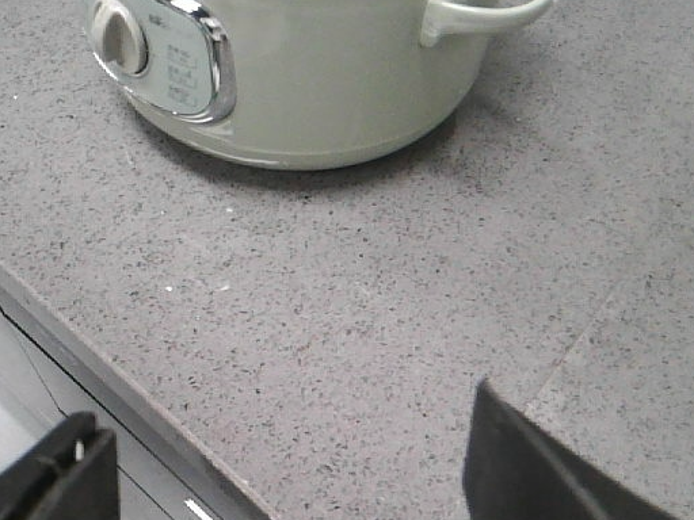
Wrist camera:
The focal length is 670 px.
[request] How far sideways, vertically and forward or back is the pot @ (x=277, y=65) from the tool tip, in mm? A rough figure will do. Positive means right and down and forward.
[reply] -4, -51, 238
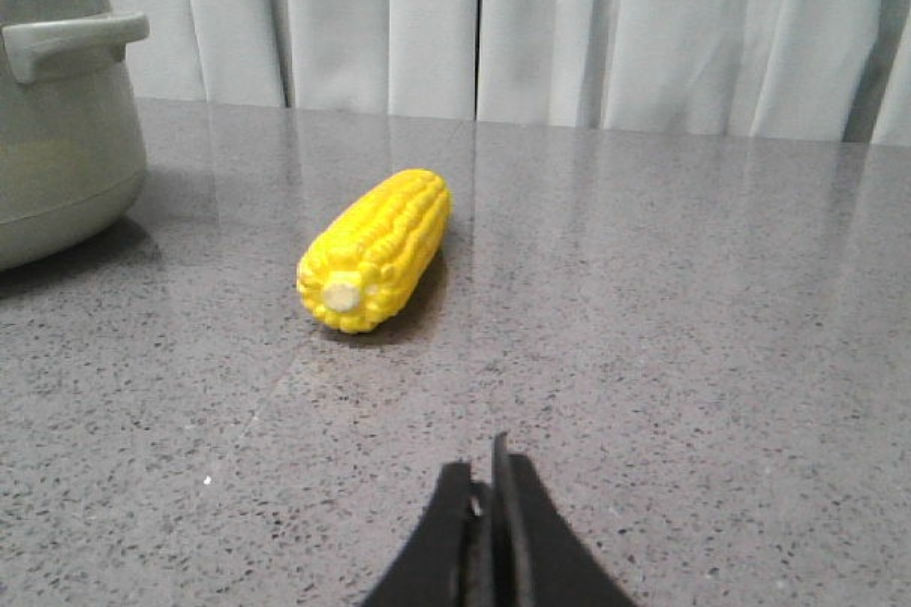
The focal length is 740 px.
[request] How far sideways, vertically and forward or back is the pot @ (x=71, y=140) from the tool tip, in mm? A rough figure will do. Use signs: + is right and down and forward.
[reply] -203, -23, 272
